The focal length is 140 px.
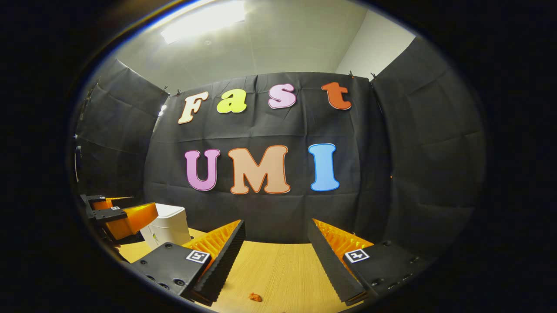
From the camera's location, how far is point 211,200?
80.5 centimetres

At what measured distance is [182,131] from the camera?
895 mm

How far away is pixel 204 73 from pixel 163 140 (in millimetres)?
1707

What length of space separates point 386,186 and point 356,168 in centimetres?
24.6

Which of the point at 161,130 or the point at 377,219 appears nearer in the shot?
the point at 377,219

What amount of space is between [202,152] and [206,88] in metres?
0.72

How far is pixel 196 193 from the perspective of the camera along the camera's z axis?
82.8cm

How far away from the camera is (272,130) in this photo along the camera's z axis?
80.5cm

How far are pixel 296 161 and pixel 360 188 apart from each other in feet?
1.27

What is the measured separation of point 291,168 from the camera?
29.59 inches

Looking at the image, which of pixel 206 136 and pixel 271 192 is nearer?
pixel 271 192

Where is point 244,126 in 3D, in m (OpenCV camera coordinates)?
(-0.194, -0.312, 0.849)

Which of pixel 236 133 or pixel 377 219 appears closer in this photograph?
pixel 377 219

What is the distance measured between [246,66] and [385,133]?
86.39 inches

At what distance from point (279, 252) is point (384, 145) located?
92.0 centimetres

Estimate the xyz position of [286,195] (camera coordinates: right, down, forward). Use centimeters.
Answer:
(5.9, 14.8, 73.7)

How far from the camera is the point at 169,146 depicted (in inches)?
32.94

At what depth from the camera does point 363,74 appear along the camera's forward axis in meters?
0.90

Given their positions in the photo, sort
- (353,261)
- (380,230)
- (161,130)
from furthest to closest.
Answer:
(161,130), (380,230), (353,261)

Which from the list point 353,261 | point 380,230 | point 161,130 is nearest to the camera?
point 353,261

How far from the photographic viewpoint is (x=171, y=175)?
82.2 centimetres

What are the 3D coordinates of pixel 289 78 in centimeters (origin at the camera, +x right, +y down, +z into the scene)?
(10.1, -78.4, 86.8)

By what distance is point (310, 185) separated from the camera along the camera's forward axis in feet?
2.37
